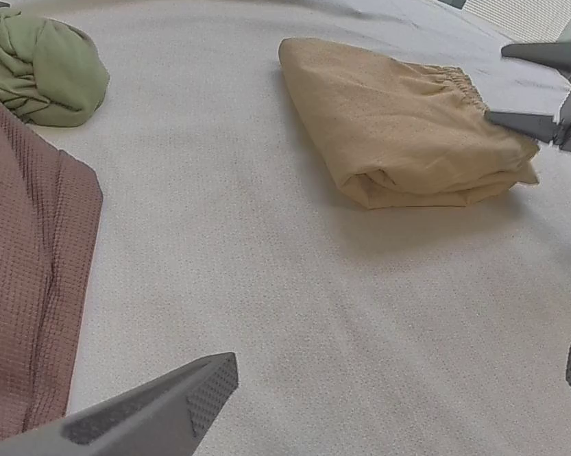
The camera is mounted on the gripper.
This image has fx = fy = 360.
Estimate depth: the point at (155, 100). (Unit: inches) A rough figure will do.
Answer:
Roughly 11 in from the viewpoint.
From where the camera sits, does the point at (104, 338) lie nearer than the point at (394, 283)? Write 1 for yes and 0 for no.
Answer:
1
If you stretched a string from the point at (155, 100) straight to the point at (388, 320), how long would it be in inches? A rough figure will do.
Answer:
Close to 9 in.
